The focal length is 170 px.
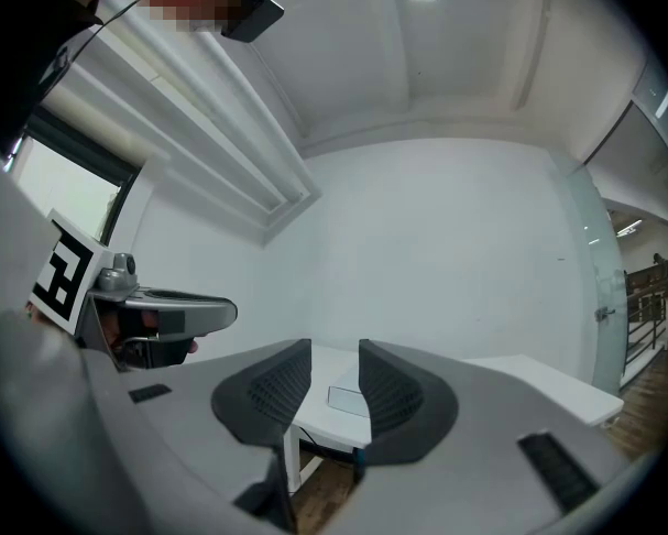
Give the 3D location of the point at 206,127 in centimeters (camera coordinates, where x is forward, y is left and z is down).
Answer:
(63.3, 74.3, -80.9)

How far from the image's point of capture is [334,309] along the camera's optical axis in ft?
3.33

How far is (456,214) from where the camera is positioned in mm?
869

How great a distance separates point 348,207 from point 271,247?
26.91 inches

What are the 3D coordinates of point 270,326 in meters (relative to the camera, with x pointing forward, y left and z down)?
(1.150, 0.467, 0.436)

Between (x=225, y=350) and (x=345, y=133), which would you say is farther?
(x=345, y=133)

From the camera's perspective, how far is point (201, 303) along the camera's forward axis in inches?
4.68

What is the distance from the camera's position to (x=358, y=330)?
3.084 ft

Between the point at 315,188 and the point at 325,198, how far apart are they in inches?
4.23

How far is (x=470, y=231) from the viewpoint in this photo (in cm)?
82.0

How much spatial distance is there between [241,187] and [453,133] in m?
2.01

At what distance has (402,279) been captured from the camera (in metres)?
0.92

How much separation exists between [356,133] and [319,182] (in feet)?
2.64

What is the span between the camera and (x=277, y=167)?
1.01m

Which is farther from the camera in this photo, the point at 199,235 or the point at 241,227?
the point at 241,227

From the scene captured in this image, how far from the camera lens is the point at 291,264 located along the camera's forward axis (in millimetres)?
1191

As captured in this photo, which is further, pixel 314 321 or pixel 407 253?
pixel 314 321

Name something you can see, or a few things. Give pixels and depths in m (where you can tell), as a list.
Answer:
- white counter [320, 423]
- thin pale rectangle [346, 396]: 0.340 m
